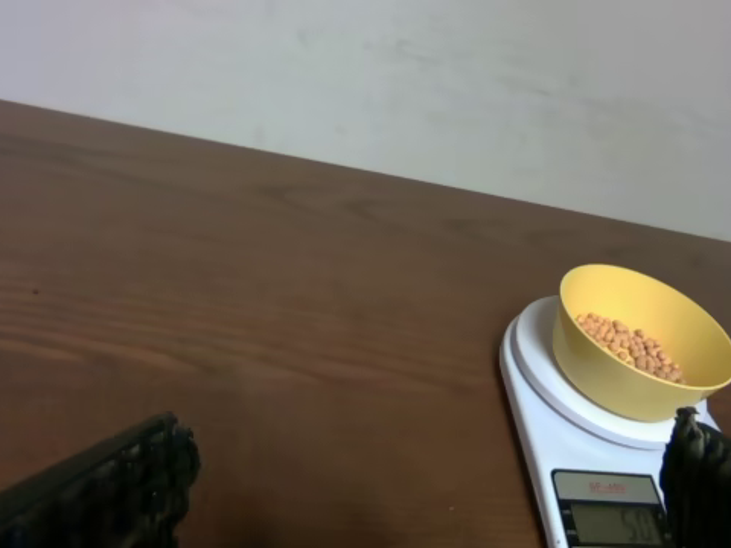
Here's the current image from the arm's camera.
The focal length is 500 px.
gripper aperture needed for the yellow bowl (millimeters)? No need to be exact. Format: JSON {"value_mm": 109}
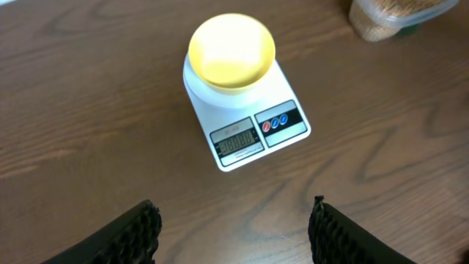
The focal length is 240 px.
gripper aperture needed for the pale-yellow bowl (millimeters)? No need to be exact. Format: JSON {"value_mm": 115}
